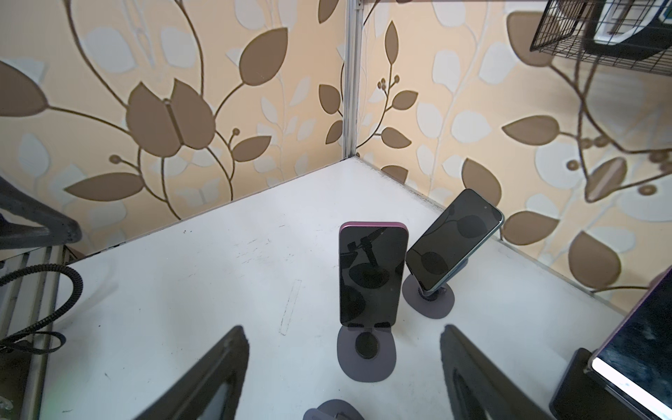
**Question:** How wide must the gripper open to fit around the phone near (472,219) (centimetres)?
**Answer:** That'd be about 7 cm.

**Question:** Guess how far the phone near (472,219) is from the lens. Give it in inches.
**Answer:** Approximately 13 in.

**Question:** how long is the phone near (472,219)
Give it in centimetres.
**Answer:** close to 14 cm

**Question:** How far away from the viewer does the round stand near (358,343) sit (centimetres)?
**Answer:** 34 cm, roughly.

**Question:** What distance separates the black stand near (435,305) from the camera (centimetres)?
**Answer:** That's 39 cm.

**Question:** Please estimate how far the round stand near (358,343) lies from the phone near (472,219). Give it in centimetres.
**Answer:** Roughly 23 cm.

